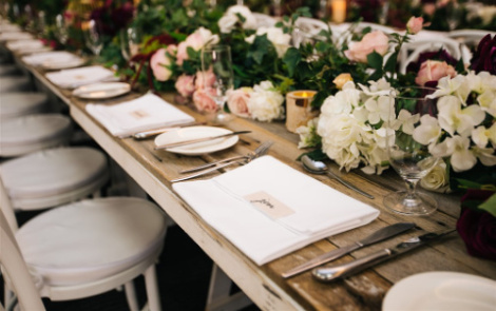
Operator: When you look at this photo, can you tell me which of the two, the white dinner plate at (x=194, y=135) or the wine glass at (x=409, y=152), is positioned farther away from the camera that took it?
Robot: Looks like the white dinner plate.
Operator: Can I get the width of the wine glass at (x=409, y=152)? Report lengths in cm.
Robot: Probably around 6.8cm.
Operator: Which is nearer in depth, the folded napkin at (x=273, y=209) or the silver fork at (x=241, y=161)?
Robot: the folded napkin
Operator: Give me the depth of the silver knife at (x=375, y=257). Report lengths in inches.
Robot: 31.4in, roughly.
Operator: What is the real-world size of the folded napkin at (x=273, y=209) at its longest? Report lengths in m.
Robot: It's about 0.277m long.
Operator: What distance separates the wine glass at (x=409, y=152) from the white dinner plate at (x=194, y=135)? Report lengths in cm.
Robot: It's about 44.6cm.
